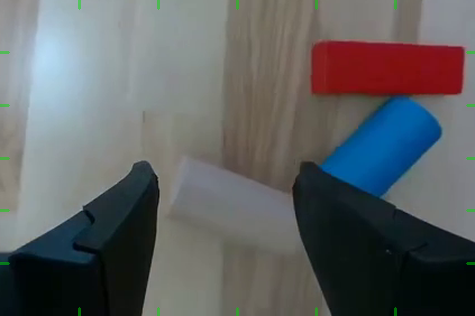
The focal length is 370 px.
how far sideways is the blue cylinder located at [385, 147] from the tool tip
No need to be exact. right 8 centimeters
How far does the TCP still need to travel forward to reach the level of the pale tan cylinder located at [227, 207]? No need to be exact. 5 centimeters
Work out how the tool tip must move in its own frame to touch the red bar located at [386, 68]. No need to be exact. right 8 centimeters, up 2 centimeters, forward 8 centimeters
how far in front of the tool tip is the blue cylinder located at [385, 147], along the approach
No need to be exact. 6 centimeters
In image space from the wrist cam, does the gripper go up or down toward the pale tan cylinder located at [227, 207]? down
